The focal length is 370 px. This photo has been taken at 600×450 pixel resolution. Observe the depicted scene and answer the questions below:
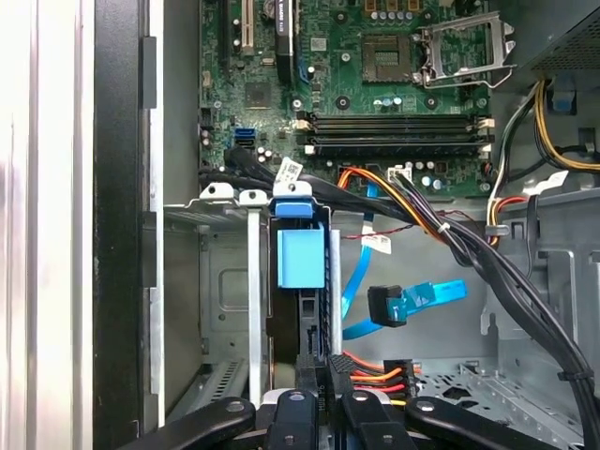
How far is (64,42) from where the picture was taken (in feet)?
1.089

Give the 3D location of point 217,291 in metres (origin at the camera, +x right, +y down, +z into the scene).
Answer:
(-0.069, 0.053, 0.319)

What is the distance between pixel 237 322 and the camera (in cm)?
31.8

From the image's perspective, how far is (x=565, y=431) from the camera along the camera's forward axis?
0.207m

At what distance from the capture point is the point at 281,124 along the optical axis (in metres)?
0.310

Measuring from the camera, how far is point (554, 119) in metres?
0.323

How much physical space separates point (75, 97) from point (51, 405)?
10.71 inches

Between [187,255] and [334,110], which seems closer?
[187,255]

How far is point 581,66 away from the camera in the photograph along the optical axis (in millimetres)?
279

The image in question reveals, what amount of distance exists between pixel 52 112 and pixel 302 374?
0.330 m

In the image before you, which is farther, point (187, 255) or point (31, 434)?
point (31, 434)

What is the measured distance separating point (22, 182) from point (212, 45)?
0.206 metres

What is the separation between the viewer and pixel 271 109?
0.311 m

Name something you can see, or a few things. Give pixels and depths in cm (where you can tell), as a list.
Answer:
- multicoloured power connector (375, 376): 17.1 cm
- blue data cable (417, 300)
- drive cage (226, 282): 31.9 cm
- disk (302, 258): 16.6 cm

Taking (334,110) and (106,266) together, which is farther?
(334,110)

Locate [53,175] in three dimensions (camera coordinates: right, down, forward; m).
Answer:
(-0.216, -0.047, 0.327)

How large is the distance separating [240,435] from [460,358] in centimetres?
27.8

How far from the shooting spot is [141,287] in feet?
0.497
